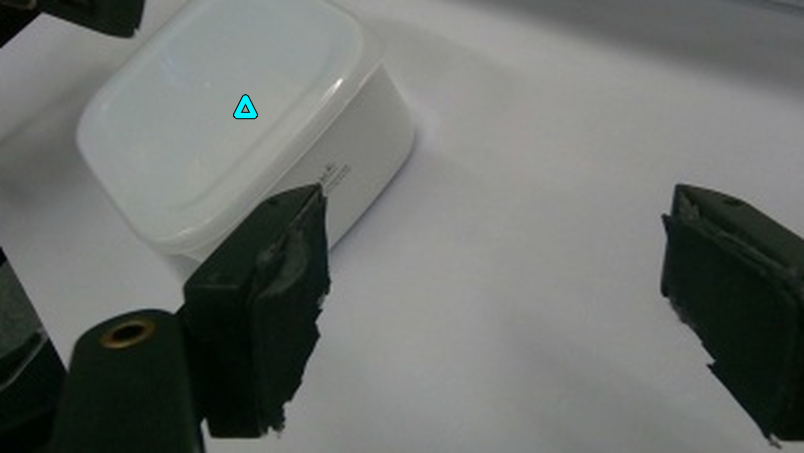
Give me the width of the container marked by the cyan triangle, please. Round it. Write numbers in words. Eleven centimetres
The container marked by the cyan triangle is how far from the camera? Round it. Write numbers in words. Twenty centimetres
